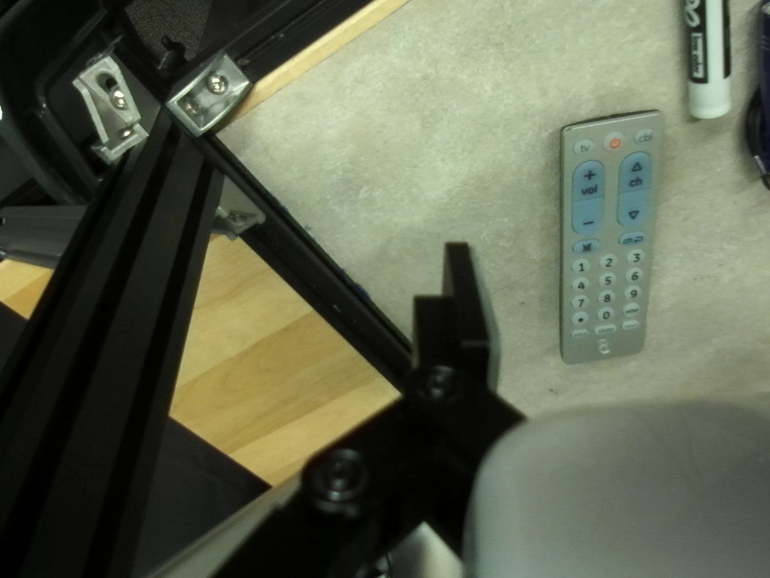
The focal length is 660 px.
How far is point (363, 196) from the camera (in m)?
0.334
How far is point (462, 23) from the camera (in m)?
0.286
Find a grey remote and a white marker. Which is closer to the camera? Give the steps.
Grey remote: pixel (610, 237), depth: about 33.6 cm
White marker: pixel (706, 19), depth: about 27.8 cm
Compare the depths: 27.8 < 33.6
Closer: white marker
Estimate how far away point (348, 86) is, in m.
0.298
